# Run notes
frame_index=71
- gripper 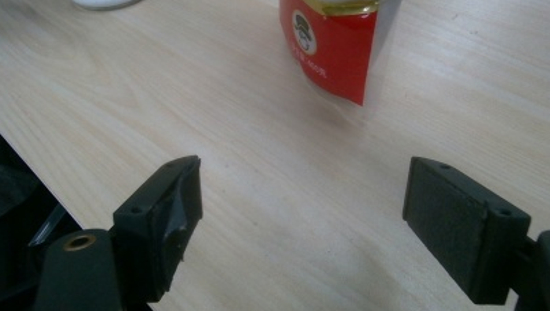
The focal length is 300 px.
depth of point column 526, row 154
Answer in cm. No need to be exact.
Close to 14 cm.
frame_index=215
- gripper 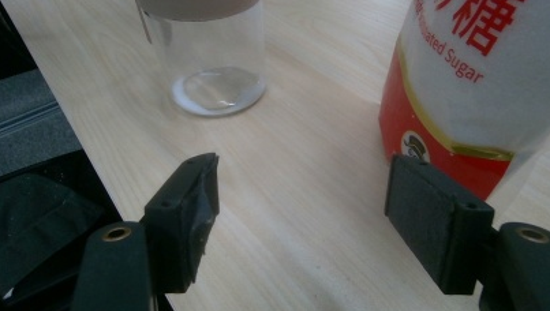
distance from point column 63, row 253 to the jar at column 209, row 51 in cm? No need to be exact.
approx 22 cm
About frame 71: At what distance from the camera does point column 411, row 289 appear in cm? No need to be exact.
Estimated at 11 cm.
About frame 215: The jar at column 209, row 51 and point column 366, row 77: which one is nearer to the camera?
The closer one is the jar at column 209, row 51.
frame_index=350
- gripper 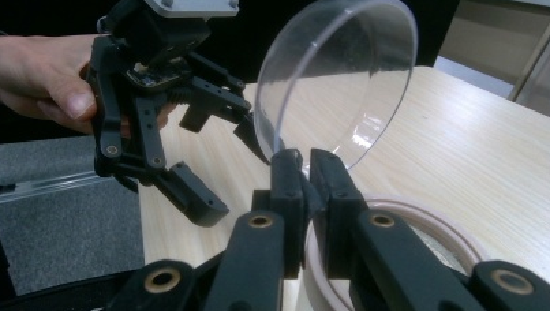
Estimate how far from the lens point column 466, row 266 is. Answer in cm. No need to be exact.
13 cm, roughly.
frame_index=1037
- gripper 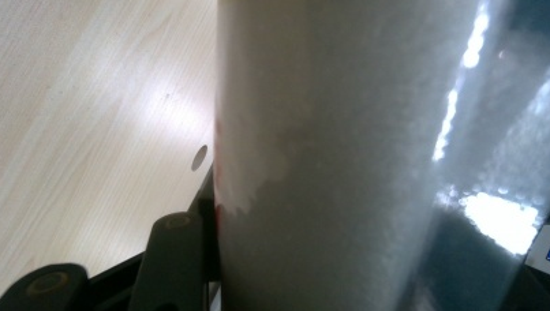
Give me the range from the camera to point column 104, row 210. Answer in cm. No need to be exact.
It's about 29 cm away.
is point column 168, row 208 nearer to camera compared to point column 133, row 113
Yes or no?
No.
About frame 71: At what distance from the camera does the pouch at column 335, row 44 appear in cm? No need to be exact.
Approximately 13 cm.
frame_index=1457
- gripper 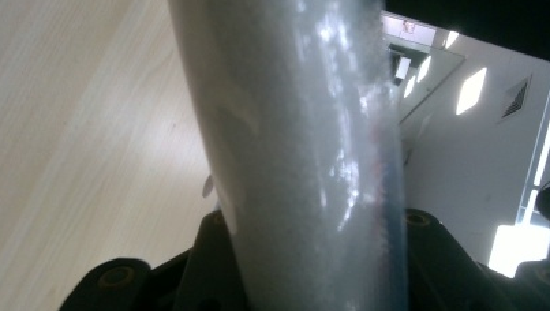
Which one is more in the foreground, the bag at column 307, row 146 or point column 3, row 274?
The bag at column 307, row 146 is closer to the camera.
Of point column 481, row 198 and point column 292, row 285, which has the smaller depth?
Pretty sure it's point column 292, row 285.
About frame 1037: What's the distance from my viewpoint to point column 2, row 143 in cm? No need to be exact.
That's 16 cm.
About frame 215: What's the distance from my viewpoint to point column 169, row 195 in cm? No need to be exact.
Approximately 7 cm.
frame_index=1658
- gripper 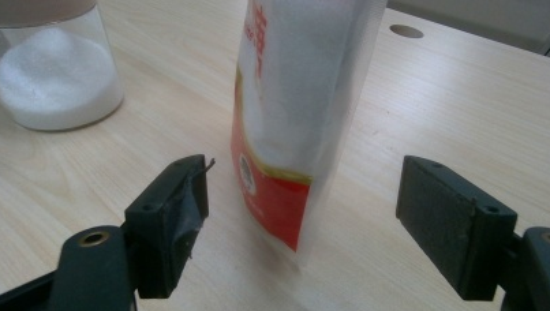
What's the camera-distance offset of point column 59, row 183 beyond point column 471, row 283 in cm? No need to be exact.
Depth difference is 11 cm.
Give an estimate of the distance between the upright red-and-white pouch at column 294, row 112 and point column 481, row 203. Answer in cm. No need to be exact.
Close to 6 cm.
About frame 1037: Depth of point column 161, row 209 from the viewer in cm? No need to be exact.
That's 44 cm.
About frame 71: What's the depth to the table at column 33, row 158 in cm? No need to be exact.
Somewhere near 16 cm.
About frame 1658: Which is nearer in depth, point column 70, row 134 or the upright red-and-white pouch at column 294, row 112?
The nearer one is the upright red-and-white pouch at column 294, row 112.
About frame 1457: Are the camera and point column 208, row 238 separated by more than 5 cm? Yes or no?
Yes.
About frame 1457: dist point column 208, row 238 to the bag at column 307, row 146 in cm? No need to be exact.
Around 4 cm.
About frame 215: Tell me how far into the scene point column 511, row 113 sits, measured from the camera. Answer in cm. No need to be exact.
10 cm or so.
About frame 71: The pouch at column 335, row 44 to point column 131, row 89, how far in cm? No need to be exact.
13 cm
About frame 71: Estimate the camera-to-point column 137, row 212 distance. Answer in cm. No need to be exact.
Looks like 6 cm.
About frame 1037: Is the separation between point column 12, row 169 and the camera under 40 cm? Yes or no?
Yes.
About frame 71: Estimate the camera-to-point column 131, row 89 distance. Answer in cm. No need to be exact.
The depth is 18 cm.
